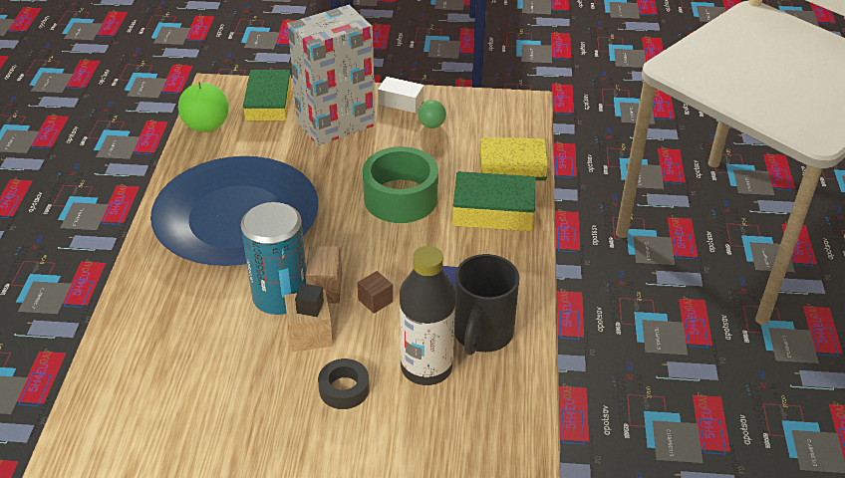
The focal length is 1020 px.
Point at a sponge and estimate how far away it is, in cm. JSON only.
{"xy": [514, 156], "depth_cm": 135.1}
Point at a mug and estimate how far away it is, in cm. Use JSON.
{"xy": [485, 313], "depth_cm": 109.8}
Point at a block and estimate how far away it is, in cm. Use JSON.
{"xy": [401, 95], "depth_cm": 145.9}
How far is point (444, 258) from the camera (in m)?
1.252
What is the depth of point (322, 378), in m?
1.088
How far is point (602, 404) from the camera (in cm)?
203.9
